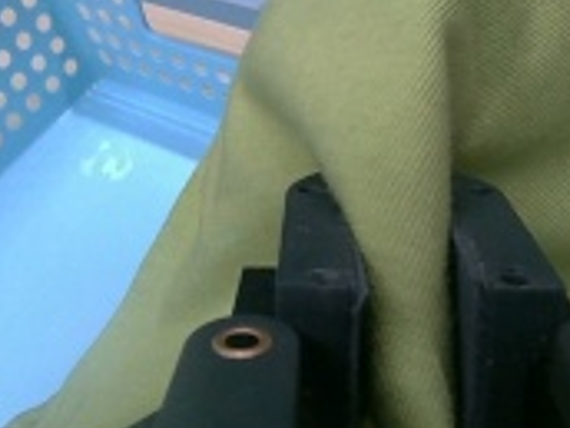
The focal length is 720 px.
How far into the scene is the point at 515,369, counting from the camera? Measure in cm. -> 7.6
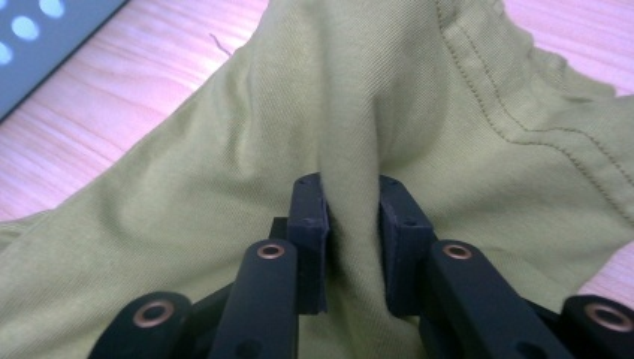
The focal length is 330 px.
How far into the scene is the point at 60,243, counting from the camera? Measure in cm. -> 10.0
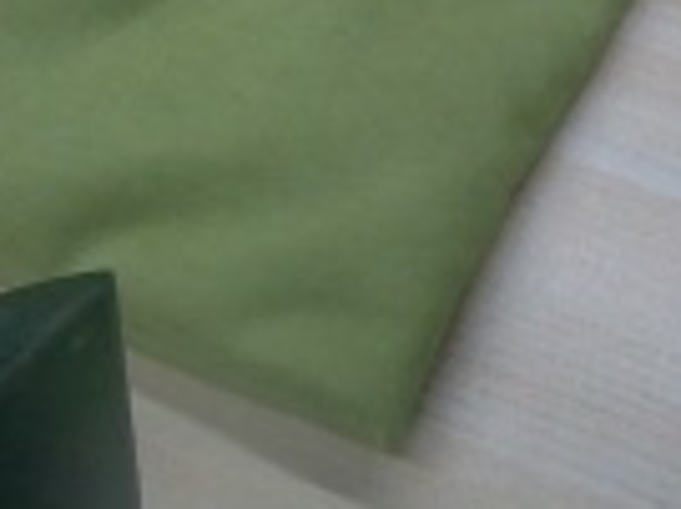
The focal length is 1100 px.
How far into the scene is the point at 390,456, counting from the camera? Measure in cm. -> 15.8
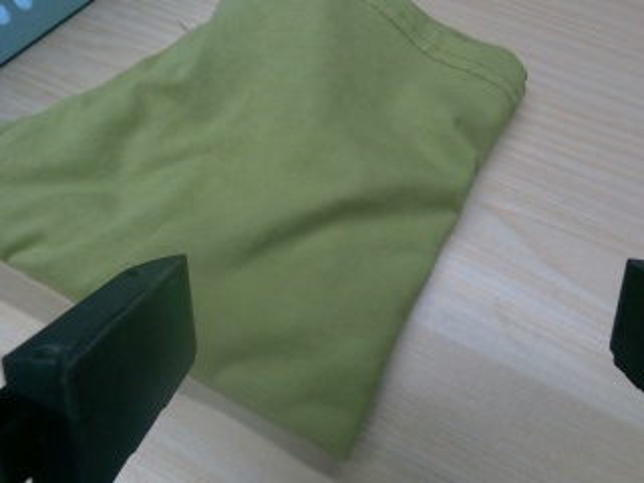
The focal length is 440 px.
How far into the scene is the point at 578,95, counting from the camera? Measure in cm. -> 24.2
